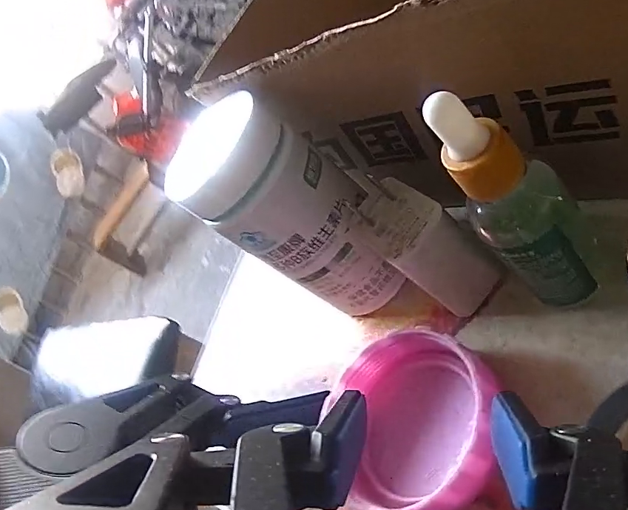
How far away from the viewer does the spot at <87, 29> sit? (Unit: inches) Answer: 84.4 in.
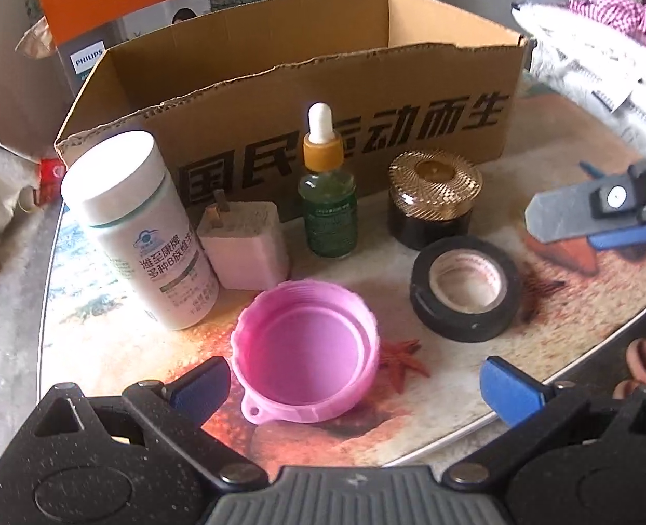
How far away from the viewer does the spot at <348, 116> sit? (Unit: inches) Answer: 9.0 in.
